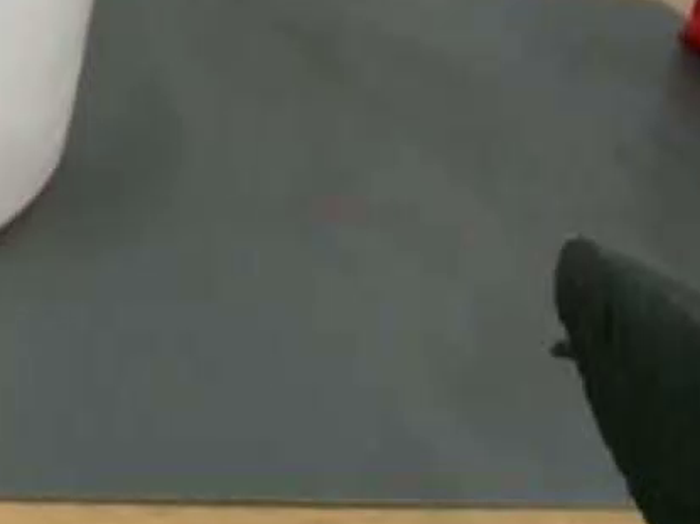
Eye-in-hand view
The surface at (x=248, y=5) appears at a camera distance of 46.3 cm.
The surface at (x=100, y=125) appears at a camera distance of 32.6 cm.
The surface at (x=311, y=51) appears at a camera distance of 43.6 cm.
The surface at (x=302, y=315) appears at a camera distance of 27.6 cm.
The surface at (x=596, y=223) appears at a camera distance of 37.7 cm.
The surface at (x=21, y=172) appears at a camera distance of 25.4 cm.
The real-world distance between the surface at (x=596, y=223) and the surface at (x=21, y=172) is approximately 24.3 cm.
